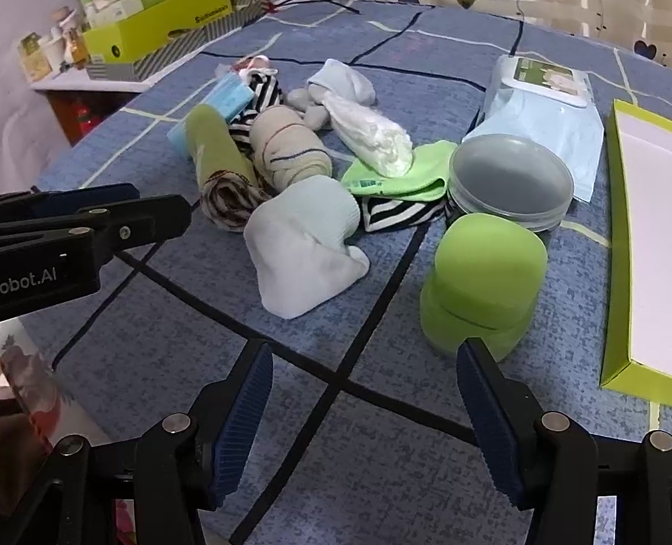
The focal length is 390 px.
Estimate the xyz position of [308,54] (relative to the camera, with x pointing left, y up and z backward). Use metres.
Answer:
(0.039, 0.279, -0.437)

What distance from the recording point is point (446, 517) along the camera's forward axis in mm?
141

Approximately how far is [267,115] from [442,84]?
0.20 meters

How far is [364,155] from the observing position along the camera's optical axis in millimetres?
250

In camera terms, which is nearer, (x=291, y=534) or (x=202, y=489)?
(x=202, y=489)

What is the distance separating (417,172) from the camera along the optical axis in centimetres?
23.1

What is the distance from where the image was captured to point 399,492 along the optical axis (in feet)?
0.50

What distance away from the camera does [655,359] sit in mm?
163

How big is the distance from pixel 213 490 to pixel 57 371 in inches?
8.41

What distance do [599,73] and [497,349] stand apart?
45.0 cm

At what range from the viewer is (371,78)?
1.216 ft

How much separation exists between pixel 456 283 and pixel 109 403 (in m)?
0.20

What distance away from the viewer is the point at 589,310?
190 mm

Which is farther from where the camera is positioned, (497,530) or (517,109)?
(517,109)

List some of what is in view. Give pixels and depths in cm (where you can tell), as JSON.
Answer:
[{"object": "clear lid", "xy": [511, 185]}, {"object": "lime cloth", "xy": [404, 183], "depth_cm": 22.0}, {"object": "wipes pack", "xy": [545, 104], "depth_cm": 20.5}, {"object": "green jar", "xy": [482, 285], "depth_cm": 14.5}, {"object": "striped sock", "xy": [401, 213], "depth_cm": 23.2}, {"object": "white sock", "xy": [301, 254], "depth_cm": 19.5}]

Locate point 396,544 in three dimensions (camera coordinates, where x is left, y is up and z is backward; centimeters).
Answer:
(-2.4, -11.9, -13.6)

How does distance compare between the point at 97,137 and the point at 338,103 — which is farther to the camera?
the point at 97,137

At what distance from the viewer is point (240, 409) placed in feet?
0.29
